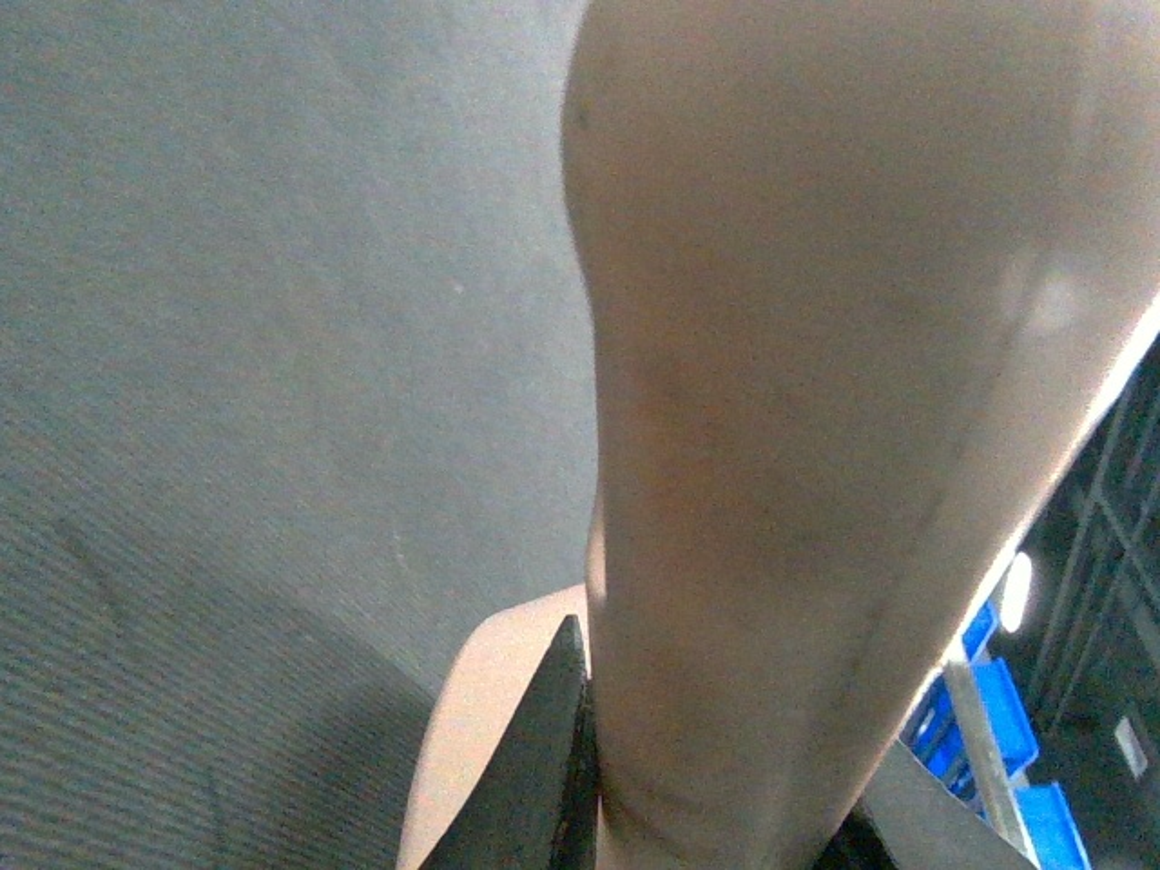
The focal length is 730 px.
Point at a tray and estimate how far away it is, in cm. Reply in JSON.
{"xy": [816, 361], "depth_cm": 4.4}
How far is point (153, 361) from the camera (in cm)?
17.8
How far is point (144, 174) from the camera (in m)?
0.193
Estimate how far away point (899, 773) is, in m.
0.069
